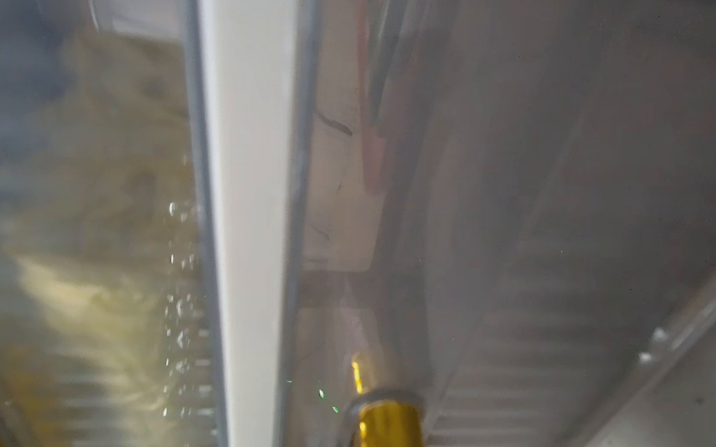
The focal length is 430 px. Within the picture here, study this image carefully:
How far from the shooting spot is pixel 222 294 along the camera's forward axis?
7.0cm

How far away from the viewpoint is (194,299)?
7.1cm

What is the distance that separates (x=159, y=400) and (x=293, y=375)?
0.026 meters

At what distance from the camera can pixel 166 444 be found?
0.291 ft

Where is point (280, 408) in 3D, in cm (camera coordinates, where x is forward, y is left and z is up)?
(8.5, 1.5, -3.4)

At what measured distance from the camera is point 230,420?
0.085 metres

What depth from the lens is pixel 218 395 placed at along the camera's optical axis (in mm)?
82

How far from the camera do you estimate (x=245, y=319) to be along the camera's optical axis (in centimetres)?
7.3

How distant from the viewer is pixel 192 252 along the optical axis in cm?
6.6

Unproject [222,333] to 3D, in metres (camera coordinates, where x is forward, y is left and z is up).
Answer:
(0.074, 0.023, -0.018)

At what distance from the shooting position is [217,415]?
0.277 ft

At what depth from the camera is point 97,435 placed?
8.5 centimetres

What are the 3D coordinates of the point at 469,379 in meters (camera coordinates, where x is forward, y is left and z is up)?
(0.087, -0.023, -0.030)
